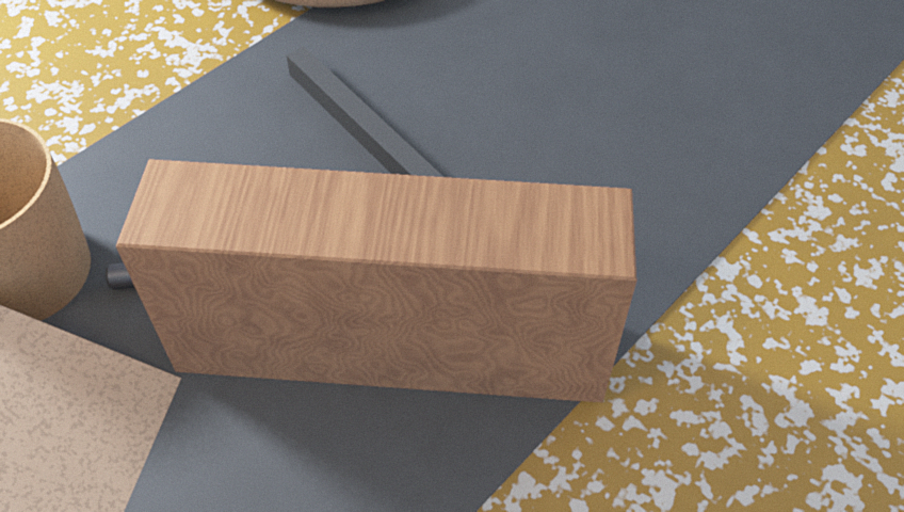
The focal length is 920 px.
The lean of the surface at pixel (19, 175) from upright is 4°.
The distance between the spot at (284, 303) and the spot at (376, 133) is 0.129 m.
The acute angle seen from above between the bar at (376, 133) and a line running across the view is 51°.
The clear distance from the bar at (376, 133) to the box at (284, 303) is 0.042 m.
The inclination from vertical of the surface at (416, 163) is 90°.
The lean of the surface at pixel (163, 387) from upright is 62°.
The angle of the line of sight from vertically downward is 37°.
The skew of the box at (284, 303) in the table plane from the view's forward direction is 85°.
